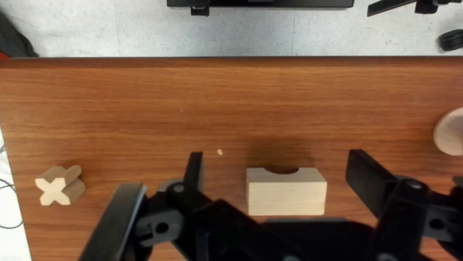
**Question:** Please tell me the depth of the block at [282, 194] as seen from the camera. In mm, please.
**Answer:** Around 198 mm.

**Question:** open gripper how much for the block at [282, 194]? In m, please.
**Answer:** It measures about 0.031 m.

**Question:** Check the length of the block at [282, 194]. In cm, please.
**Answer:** That's around 5.9 cm.

